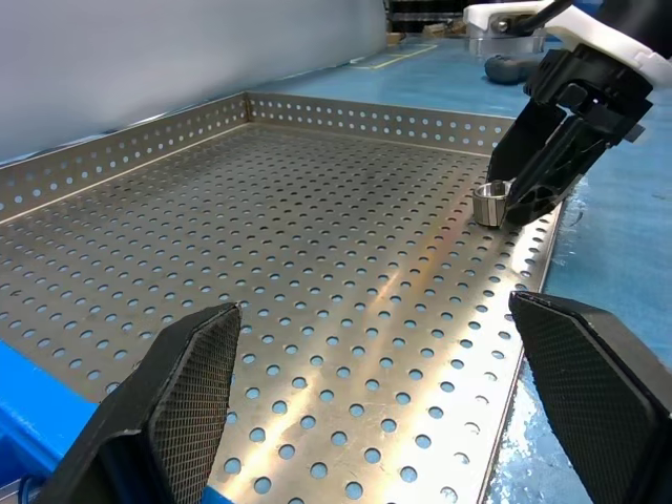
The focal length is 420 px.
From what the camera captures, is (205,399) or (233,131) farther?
(233,131)

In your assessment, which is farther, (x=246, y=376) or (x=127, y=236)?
(x=127, y=236)

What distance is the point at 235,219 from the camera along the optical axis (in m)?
0.339

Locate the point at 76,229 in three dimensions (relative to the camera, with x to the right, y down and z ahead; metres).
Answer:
(-0.209, -0.021, 0.332)

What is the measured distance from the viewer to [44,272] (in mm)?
282

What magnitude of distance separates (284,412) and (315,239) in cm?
14.6

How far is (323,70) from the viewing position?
2.903 feet

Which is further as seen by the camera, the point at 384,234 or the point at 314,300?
the point at 384,234

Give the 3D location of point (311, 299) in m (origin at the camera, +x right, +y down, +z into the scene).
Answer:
(-0.015, 0.027, 0.248)

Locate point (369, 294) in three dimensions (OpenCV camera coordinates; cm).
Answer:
(2.0, 2.4, 25.0)

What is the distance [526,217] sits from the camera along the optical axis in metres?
0.297

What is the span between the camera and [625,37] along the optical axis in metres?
0.211

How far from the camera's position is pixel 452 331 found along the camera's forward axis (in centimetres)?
22.4

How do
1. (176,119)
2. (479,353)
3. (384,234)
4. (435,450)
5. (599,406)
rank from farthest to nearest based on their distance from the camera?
(176,119) > (384,234) > (479,353) > (435,450) > (599,406)

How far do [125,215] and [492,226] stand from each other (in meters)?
0.297

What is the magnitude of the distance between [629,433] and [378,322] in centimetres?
16.9

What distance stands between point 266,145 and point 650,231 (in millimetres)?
378

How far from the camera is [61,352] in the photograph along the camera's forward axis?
22.4cm

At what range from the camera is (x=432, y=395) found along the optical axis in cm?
19.1

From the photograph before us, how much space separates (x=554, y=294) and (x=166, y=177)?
358mm

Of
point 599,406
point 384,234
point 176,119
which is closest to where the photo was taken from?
point 599,406

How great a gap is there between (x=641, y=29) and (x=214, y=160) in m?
0.374

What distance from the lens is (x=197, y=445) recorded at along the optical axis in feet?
0.248
